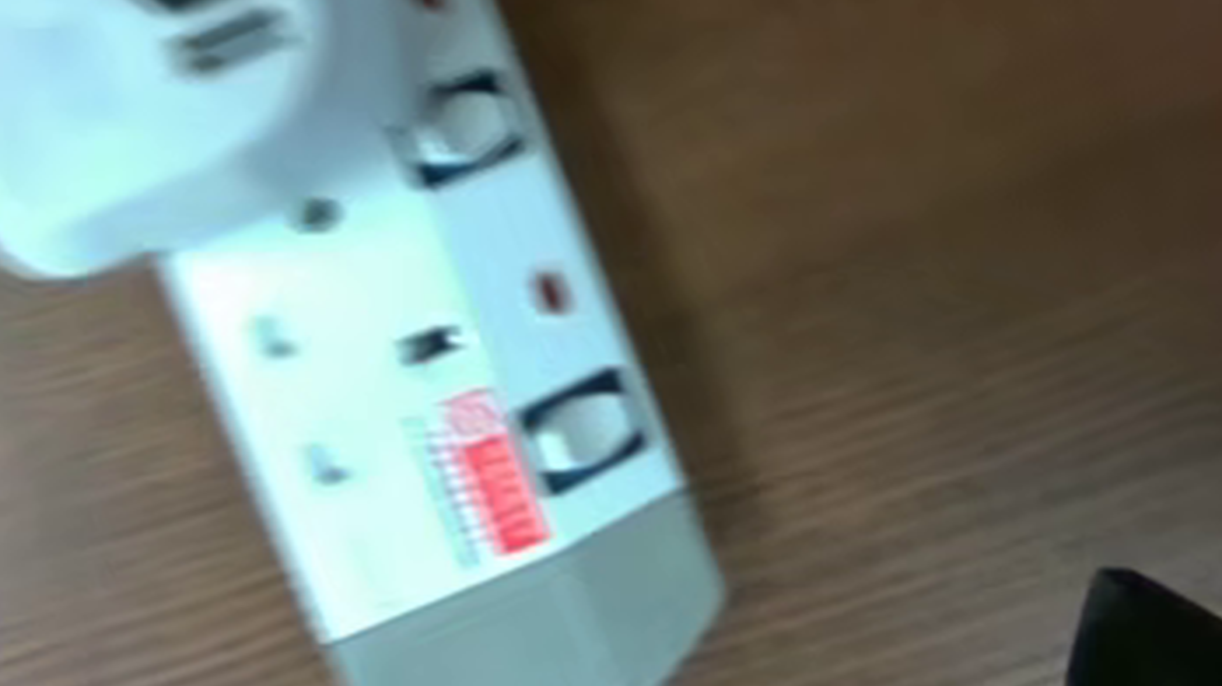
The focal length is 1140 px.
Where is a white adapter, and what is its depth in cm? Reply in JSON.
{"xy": [274, 134], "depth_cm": 15.3}
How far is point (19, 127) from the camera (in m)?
0.152
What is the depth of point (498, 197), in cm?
18.8
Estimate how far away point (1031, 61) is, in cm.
21.0
